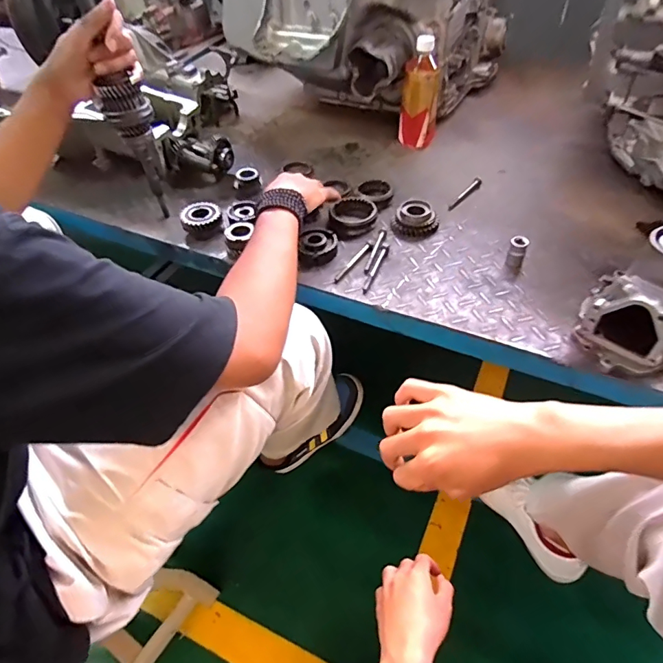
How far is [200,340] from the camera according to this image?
43.3 centimetres

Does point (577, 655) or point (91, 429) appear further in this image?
point (577, 655)

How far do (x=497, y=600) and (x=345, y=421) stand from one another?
507mm

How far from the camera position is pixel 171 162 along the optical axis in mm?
863

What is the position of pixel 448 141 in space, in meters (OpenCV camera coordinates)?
(0.253, -0.405, 1.001)

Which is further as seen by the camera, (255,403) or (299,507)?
(299,507)

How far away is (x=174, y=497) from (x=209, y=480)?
0.047 metres

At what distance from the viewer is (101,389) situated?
0.412m

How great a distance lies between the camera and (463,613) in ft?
3.071

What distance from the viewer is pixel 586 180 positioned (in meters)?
0.866

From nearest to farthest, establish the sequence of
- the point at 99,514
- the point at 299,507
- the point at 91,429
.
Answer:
the point at 91,429 → the point at 99,514 → the point at 299,507

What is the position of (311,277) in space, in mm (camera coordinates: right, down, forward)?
(-29, -80, 692)

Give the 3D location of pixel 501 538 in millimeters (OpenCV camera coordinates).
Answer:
(387, 472, 994)

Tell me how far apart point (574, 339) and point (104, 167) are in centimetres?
94.0

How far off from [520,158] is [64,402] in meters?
0.909

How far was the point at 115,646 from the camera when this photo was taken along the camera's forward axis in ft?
2.823

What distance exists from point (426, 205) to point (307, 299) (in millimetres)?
261

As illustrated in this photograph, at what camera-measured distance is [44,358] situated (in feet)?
1.238

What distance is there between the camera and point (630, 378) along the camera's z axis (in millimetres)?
539

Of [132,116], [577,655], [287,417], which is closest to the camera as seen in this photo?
[287,417]

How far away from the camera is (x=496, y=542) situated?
3.256 ft

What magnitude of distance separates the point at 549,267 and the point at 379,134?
51.9 centimetres

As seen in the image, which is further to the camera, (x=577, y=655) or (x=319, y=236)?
(x=577, y=655)
